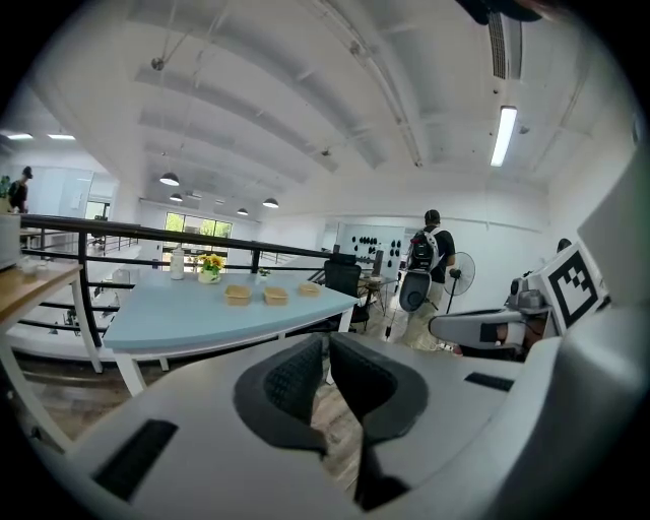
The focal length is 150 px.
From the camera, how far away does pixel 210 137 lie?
2.86 metres

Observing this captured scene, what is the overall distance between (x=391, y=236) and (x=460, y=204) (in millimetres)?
2836

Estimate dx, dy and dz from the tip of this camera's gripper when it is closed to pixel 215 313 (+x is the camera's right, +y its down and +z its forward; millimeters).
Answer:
(-418, 146, 381)

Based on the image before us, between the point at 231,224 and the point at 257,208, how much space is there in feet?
4.59

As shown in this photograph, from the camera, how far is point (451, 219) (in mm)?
2759

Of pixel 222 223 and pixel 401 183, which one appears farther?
pixel 222 223

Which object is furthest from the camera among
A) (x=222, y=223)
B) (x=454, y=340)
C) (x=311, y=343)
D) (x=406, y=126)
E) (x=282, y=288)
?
(x=222, y=223)

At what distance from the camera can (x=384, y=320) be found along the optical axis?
2.63 meters

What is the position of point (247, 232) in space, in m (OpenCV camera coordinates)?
(-3.565, -1.301, 6.571)

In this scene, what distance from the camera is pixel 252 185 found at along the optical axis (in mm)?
5259

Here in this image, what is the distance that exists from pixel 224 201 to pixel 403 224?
7.18 m

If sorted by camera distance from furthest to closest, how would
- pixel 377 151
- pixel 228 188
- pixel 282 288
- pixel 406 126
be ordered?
pixel 228 188 → pixel 377 151 → pixel 406 126 → pixel 282 288

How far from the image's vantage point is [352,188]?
4228mm

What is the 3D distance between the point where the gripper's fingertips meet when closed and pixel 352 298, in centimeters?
98.2

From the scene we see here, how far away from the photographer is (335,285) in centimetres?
201.1

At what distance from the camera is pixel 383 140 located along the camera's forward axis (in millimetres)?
2761

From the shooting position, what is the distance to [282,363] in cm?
6.6

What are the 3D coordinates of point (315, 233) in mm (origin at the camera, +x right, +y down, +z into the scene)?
(-333, -936, 5210)

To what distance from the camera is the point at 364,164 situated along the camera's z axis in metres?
3.86

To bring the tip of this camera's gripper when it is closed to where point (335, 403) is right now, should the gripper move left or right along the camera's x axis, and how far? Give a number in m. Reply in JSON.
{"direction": "right", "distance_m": 0.069}

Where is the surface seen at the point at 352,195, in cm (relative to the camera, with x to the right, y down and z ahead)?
(80.8, -188.6, 423.4)

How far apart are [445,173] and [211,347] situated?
4562 millimetres

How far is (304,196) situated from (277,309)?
17.590 ft

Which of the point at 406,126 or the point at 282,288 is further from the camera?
the point at 406,126

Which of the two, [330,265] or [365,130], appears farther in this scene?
[365,130]

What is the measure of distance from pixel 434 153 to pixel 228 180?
6.39m

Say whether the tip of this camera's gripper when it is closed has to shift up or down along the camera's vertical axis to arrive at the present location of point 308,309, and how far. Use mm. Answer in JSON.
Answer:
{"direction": "down", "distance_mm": 186}
